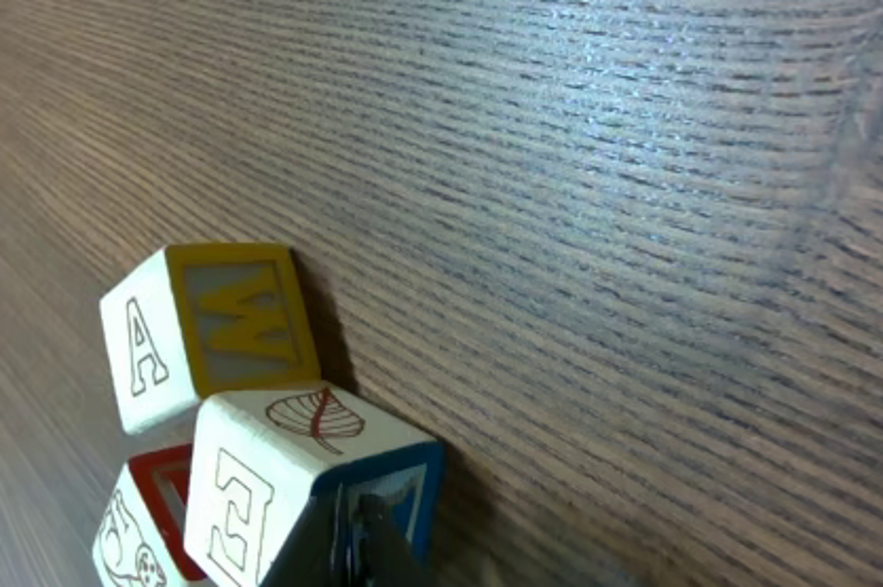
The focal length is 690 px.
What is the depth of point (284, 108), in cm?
14.6
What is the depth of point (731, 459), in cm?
8.4
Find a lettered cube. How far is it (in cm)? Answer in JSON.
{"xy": [296, 442], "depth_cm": 10.3}
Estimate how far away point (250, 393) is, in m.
0.119
